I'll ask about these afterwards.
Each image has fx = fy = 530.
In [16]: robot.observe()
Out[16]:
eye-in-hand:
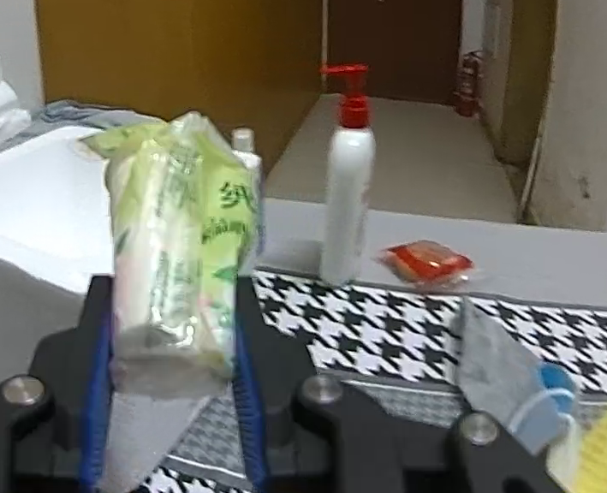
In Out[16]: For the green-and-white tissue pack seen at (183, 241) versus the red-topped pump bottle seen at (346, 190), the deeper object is the red-topped pump bottle.
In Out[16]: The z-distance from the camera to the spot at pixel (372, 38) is 371.1 cm.
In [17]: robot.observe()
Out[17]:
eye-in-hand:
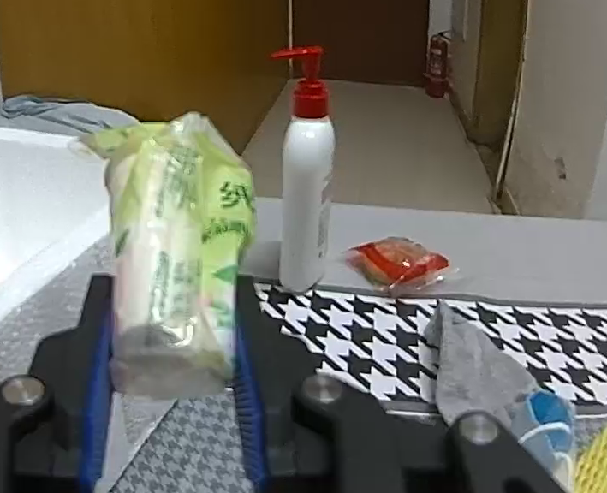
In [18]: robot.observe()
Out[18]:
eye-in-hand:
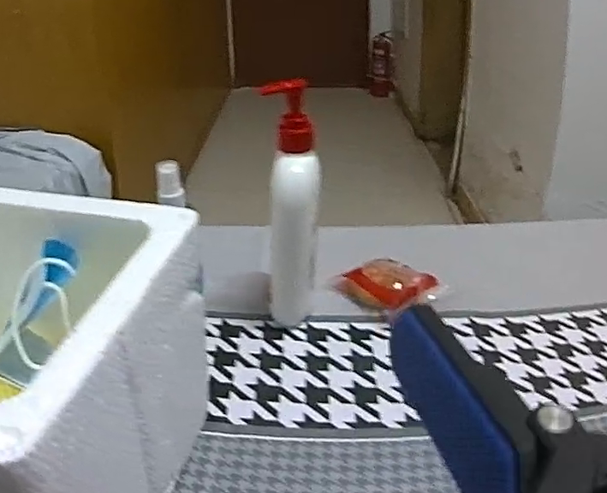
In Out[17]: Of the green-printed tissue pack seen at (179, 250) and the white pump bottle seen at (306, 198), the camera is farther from the white pump bottle.
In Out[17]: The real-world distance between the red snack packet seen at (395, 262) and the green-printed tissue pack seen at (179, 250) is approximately 36.4 cm.
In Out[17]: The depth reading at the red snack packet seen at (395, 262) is 46.1 cm.
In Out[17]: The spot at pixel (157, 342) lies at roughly 9.9 cm from the camera.
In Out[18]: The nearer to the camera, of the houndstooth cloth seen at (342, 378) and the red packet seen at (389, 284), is the houndstooth cloth.
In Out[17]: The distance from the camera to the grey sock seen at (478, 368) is 36.6 cm.
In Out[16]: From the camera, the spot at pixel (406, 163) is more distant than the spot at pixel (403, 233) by 220.9 cm.
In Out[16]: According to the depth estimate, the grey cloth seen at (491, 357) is 40.0 cm from the camera.
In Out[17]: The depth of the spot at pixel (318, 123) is 39.6 cm.
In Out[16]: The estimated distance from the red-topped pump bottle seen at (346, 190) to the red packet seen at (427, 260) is 11.8 cm.
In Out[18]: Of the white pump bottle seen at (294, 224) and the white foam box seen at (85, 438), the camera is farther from the white pump bottle.
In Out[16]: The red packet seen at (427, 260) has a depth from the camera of 50.4 cm.
